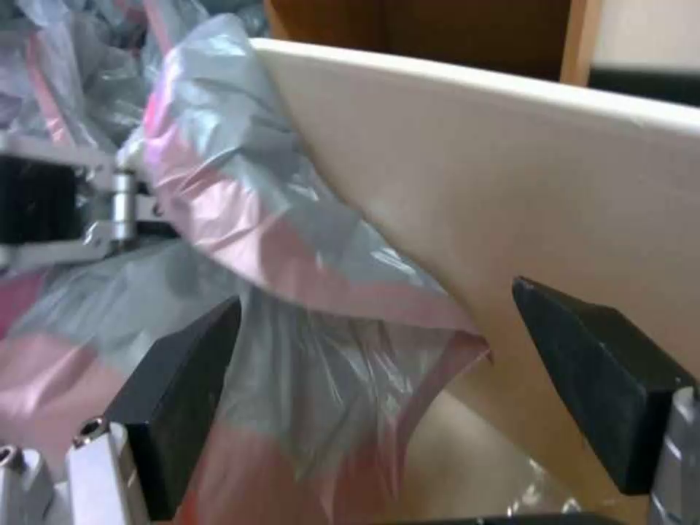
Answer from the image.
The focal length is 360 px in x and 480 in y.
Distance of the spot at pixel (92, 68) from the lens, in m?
0.664
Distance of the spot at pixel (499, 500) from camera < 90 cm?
yes
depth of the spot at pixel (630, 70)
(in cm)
66.6
